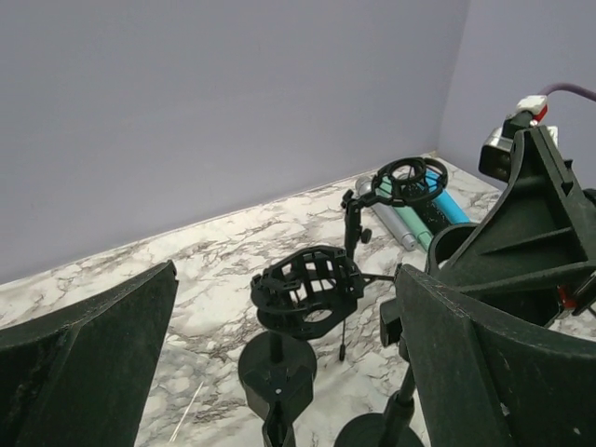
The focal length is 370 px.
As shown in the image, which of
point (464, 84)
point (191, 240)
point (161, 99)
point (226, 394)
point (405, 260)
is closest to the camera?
point (226, 394)

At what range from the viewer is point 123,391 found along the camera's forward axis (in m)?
0.106

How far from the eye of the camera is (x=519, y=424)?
68 mm

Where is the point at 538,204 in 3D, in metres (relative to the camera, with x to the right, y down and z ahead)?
(0.145, -0.014, 0.220)

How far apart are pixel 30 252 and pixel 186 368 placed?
391mm

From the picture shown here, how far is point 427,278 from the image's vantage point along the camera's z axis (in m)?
0.123

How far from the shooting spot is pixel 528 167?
0.758 feet

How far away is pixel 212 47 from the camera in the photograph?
0.622m

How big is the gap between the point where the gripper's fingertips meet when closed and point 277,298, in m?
0.180

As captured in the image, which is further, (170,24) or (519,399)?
(170,24)

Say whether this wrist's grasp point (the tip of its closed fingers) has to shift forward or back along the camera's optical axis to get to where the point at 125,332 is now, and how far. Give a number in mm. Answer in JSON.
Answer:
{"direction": "back", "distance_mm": 42}

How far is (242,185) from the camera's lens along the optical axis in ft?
2.637

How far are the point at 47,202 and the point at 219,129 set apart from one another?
12.84 inches

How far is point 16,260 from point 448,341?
77.9 centimetres

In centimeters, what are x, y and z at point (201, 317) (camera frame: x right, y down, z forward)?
(-15.8, 14.3, 58.3)

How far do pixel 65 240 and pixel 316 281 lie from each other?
53.3cm

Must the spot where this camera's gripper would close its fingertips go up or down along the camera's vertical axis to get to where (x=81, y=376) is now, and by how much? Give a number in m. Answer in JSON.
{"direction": "down", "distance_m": 0.017}

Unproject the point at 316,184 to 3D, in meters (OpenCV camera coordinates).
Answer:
(0.039, -0.107, 0.909)

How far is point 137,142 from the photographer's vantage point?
2.117 ft

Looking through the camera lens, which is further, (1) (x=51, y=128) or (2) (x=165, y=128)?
(2) (x=165, y=128)

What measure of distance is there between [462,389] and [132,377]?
0.095 m

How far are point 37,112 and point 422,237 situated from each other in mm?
685

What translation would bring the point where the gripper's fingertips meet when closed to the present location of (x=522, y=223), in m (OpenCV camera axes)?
(0.139, -0.022, 0.067)

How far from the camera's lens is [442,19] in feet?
2.723

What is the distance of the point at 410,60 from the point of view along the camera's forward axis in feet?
2.778

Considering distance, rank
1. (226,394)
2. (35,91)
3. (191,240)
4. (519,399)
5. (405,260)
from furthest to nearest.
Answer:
(191,240) → (405,260) → (35,91) → (226,394) → (519,399)

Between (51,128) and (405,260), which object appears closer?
(51,128)
